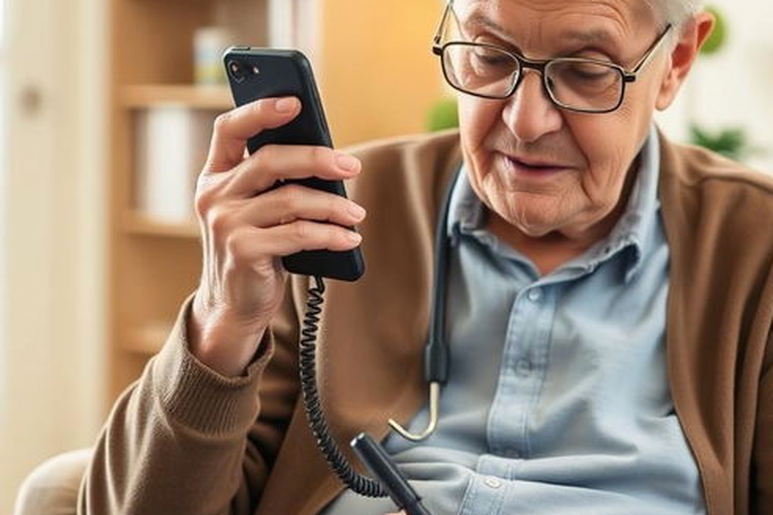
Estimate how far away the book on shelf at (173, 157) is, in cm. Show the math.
Endpoints: (177, 104), (154, 222)
Physical span: about 32.0 cm
Apparent span = sqrt((177 - 154)^2 + (222 - 104)^2) = 120 px
Focal length: about 1360 px
Distance = focal length * physical span / apparent span = 1360 * 32.0 / 120 = 362.7 cm
